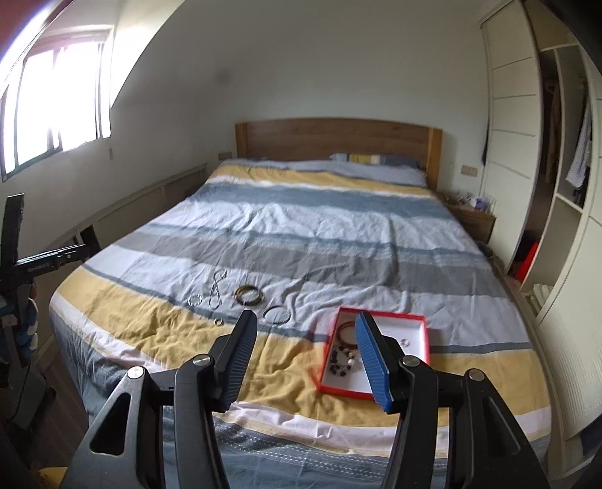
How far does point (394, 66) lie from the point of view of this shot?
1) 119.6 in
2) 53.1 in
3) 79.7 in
2
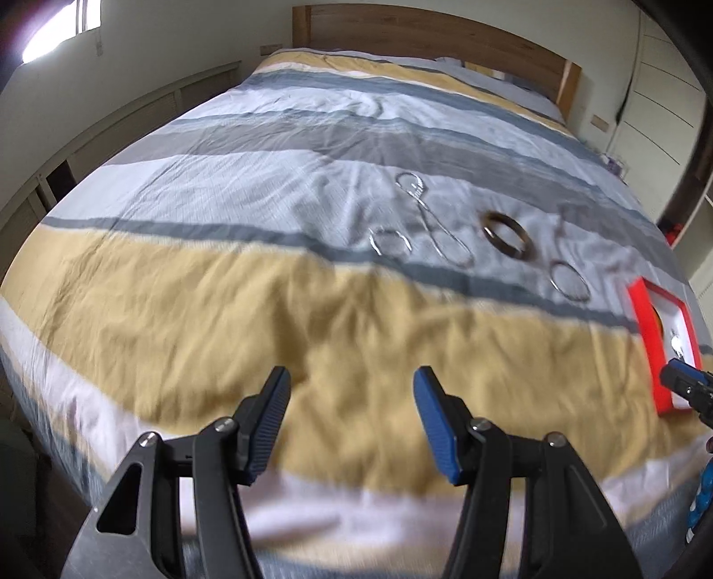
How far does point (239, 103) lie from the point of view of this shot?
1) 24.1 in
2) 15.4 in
1
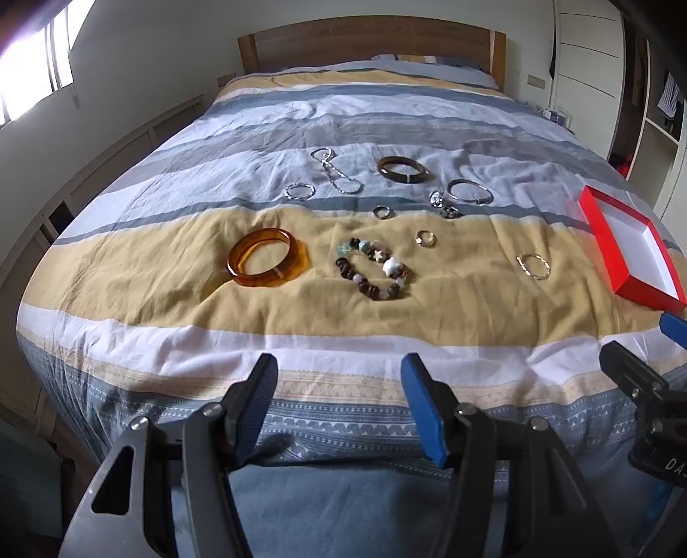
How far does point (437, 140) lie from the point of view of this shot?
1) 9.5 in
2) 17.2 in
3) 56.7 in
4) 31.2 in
2
